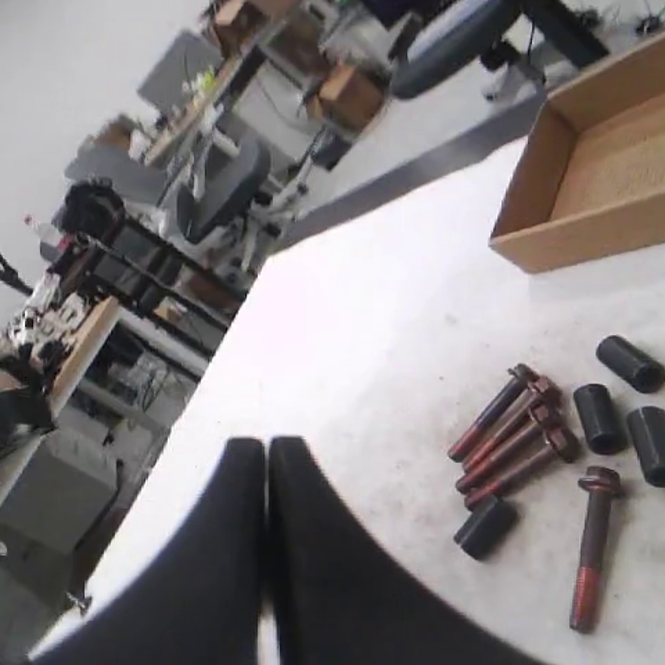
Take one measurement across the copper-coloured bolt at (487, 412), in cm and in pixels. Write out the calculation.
Physical span ≈ 7.0 cm
Endpoints: (449, 456), (528, 367)
Span in pixels = √((528 − 449)² + (456 − 367)²) = 119 px
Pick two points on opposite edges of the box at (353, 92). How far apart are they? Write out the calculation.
Physical span ≈ 26.6 cm
Endpoints: (333, 120), (366, 76)
Span in pixels = √((366 − 333)² + (120 − 76)²) = 55 px
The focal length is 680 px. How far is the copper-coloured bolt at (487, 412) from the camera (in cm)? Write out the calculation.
Distance = focal length × physical span / span in pixels = 680 × 7.0 / 119 = 40.0 cm
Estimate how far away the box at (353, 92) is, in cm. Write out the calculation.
Distance = focal length × physical span / span in pixels = 680 × 26.6 / 55 = 328.9 cm
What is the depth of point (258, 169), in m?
2.655
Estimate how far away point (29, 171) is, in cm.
441.8
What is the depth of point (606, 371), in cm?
36.5
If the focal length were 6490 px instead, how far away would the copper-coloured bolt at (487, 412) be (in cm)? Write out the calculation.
Distance = focal length × physical span / span in pixels = 6490 × 7.0 / 119 = 381.8 cm
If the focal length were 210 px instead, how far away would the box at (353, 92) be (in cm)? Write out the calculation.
Distance = focal length × physical span / span in pixels = 210 × 26.6 / 55 = 101.6 cm
